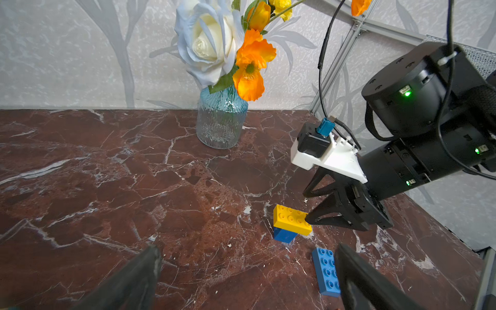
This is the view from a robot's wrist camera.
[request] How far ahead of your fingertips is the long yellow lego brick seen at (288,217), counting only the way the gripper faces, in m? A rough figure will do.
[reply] About 0.16 m.
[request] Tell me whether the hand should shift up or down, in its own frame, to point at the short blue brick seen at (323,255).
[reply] Down.
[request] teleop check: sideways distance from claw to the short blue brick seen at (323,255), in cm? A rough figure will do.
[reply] Right by 14 cm.
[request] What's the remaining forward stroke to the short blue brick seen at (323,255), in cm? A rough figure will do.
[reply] About 14 cm.
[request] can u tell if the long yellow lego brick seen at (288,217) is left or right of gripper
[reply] Right.
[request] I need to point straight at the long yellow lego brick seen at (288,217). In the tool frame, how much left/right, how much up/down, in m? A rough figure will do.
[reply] Right by 0.07 m and down by 0.14 m.
